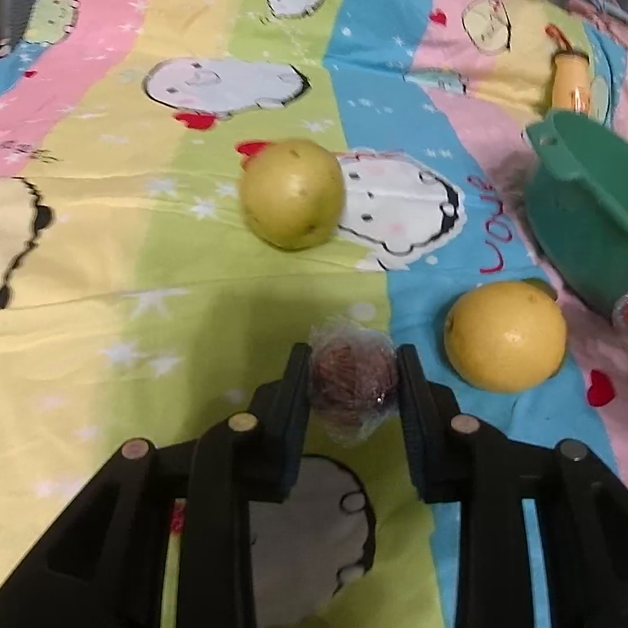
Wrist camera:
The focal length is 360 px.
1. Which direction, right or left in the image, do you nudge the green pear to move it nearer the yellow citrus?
right
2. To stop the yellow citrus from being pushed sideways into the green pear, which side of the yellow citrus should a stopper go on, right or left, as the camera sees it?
left
